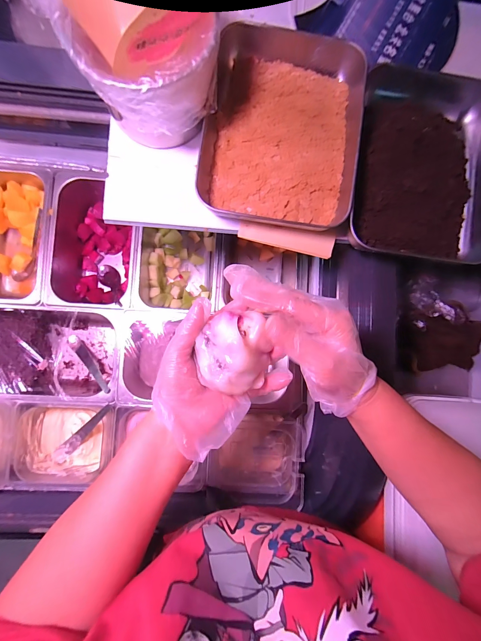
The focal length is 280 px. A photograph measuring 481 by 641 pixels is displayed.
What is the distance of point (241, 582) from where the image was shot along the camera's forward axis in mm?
232

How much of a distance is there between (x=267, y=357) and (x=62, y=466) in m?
0.530

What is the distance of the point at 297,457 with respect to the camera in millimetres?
517

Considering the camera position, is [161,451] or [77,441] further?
[77,441]

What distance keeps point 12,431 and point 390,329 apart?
65.8 centimetres

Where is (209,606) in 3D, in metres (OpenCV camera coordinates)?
(-0.024, 0.223, 0.213)

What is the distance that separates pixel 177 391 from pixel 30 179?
0.597m

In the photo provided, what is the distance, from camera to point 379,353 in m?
0.389

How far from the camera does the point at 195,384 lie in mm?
278

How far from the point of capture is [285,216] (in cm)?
37.1

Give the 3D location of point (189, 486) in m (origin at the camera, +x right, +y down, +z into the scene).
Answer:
(-0.095, 0.309, 0.511)

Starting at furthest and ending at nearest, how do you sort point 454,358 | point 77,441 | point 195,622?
point 454,358 → point 77,441 → point 195,622

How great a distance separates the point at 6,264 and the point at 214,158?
513mm

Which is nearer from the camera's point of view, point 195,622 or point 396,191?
point 195,622

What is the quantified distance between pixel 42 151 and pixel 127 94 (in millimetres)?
394

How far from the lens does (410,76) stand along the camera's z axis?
0.385 metres

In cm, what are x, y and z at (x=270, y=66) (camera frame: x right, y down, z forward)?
(4.2, -35.2, 38.8)

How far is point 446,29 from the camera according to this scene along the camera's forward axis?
1.368ft

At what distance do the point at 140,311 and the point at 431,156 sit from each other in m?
0.520

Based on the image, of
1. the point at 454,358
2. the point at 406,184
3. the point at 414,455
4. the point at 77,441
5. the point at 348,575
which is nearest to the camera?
the point at 348,575

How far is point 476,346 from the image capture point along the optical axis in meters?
0.598

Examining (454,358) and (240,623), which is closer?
(240,623)

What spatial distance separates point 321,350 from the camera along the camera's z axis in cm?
22.6
